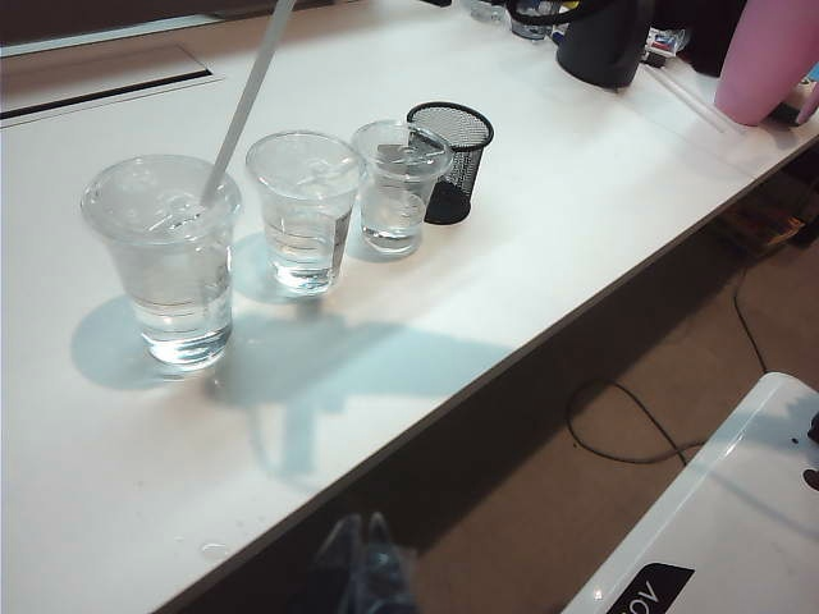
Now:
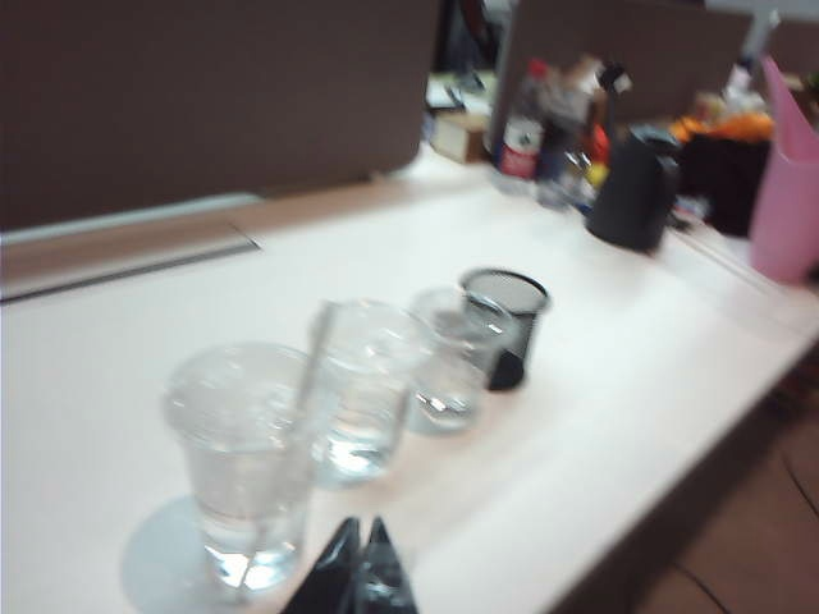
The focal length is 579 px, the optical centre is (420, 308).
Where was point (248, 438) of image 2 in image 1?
[184, 250]
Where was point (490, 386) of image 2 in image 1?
[433, 219]
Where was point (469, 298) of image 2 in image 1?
[412, 131]
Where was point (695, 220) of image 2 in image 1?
[672, 57]
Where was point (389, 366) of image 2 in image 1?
[324, 193]
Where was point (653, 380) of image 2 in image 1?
[590, 216]
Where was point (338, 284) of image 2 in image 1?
[293, 115]
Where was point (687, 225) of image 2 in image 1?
[663, 62]
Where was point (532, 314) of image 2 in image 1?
[475, 147]
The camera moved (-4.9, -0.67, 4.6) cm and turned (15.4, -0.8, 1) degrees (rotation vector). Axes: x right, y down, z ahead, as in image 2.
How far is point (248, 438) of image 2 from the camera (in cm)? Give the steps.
Match in image 1: (184, 250)
Lens distortion: small
With the camera's turn undone = (184, 250) rotated by (-15.4, 0.8, -1) degrees = (191, 411)
Disparity in x = 191 - 248 = -57 px
Pixels from centre = 191 - 420 = -229 px
Depth = (focal length * move right - pixels from centre * move ahead) / disparity = (579 * (-4.9) - (-229) * 4.6) / (-57) = (-2837.1 - (-1053.4)) / (-57) = -1783.7 / (-57) = 31.3 cm
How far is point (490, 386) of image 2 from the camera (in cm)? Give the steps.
Match in image 1: (433, 219)
Lens distortion: small
With the camera's turn undone = (433, 219) rotated by (-15.4, 0.8, -1) degrees = (441, 375)
Disparity in x = 441 - 490 = -49 px
Pixels from centre = 441 - 420 = 21 px
Depth = (focal length * move right - pixels from centre * move ahead) / disparity = (579 * (-4.9) - 21 * 4.6) / (-49) = (-2837.1 - 96.6) / (-49) = -2933.7 / (-49) = 59.9 cm
